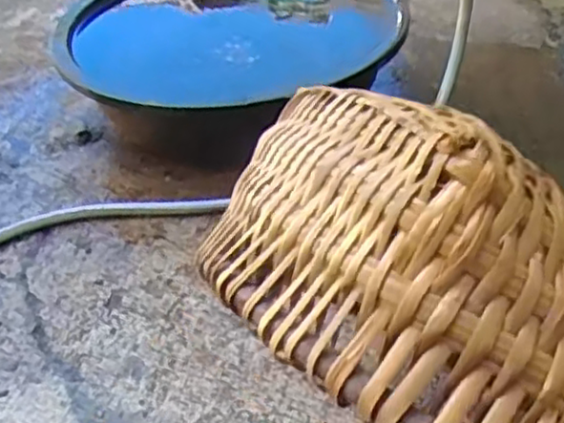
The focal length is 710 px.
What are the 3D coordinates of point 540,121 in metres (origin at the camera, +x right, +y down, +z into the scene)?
(0.587, -0.204, 1.612)

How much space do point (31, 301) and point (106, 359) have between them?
0.188 m

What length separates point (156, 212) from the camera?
4.118 feet

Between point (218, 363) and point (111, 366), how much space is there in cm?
15.3

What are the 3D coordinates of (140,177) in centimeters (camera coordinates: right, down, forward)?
(-27.0, -6.6, 134.4)

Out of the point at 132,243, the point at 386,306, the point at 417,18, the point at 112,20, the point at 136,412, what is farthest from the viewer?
the point at 417,18

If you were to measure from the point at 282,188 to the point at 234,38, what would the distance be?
1131mm

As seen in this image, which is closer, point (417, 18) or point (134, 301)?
point (134, 301)

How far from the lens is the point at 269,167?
485mm

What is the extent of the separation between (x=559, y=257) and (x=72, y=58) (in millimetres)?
1173

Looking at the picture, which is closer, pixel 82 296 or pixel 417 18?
pixel 82 296

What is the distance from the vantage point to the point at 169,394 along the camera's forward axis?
37.34 inches

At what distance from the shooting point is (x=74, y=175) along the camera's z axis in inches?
53.49

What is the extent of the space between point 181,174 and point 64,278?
1.100ft

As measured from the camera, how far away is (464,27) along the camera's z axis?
131.2 centimetres

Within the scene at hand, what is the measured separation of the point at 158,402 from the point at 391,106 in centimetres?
64.1

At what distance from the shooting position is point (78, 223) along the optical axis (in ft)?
4.072

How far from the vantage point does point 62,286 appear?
3.674ft

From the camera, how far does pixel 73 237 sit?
1.207 m

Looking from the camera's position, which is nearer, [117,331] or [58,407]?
[58,407]

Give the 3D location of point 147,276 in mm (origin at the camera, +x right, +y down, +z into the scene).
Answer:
(-216, 104, 1130)

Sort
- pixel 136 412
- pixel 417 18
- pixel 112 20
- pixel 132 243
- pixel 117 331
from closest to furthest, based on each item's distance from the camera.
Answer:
pixel 136 412, pixel 117 331, pixel 132 243, pixel 112 20, pixel 417 18

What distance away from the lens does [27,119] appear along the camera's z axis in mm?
1546
